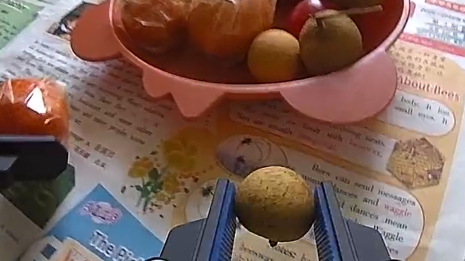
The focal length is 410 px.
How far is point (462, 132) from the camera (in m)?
0.164
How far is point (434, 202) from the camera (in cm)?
14.5
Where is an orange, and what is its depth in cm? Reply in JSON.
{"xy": [24, 108], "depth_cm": 13.4}
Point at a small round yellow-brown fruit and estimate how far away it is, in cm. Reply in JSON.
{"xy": [274, 203], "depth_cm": 11.0}
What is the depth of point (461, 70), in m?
0.187
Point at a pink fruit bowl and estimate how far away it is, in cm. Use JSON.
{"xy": [278, 88], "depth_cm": 15.4}
